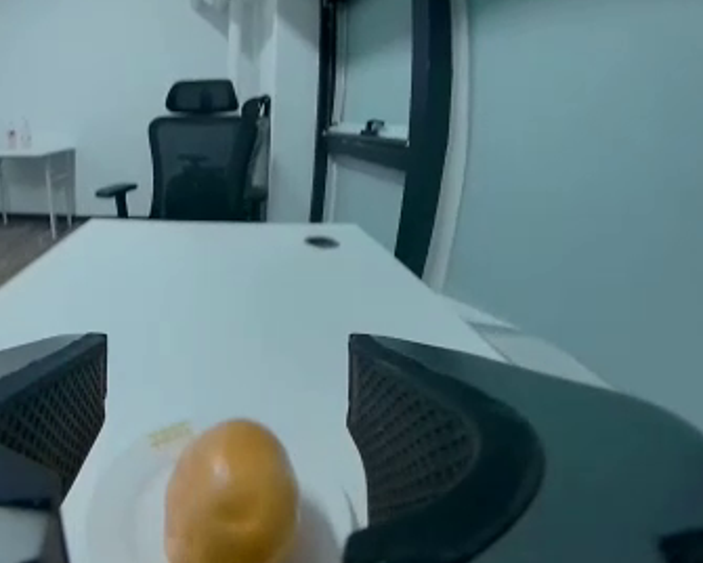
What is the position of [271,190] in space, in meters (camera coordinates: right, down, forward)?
(-0.454, -0.531, 1.799)

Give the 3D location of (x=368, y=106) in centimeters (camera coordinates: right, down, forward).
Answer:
(12.2, -79.1, 137.2)

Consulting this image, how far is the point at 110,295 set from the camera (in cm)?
35.0

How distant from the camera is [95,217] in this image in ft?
7.464

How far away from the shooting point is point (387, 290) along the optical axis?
1.659 ft

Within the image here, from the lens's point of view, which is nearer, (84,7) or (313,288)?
(313,288)

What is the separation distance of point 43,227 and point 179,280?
115.78 inches

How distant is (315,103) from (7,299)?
176.0 cm

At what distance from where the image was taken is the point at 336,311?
0.437 m

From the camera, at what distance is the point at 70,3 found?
1.251m

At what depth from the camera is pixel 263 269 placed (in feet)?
1.649

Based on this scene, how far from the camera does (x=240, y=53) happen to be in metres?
1.852

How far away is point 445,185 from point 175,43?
2.590 meters

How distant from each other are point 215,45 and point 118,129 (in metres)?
1.200

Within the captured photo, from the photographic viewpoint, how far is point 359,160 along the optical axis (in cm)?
152.6

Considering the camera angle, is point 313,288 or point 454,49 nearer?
point 313,288

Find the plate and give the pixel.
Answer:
[105,540]

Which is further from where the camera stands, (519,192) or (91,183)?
(91,183)
